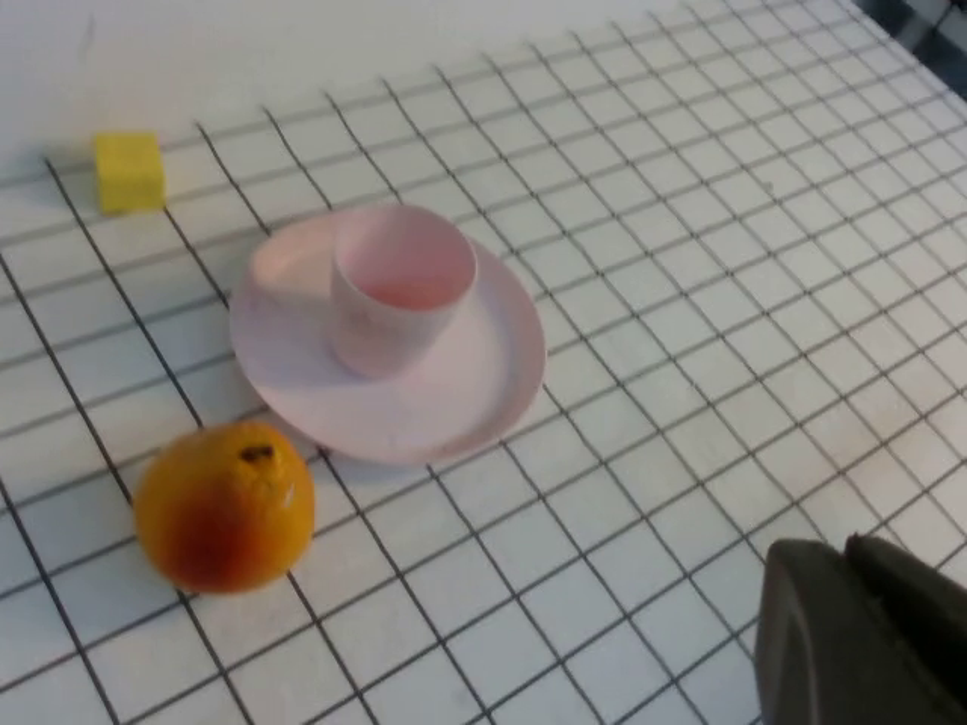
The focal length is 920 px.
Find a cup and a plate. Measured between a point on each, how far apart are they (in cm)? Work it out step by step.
Cup: at (399, 287), depth: about 53.4 cm
Plate: at (461, 396), depth: about 54.0 cm
Difference across the image: about 7.3 cm
Depth difference = 54.0 - 53.4 = 0.6 cm
Distance = sqrt(difference across the image^2 + depth difference^2) = sqrt(7.3^2 + 0.6^2) = 7.3 cm
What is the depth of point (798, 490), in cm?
57.5
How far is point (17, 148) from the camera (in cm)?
53.6
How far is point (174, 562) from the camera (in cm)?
39.1
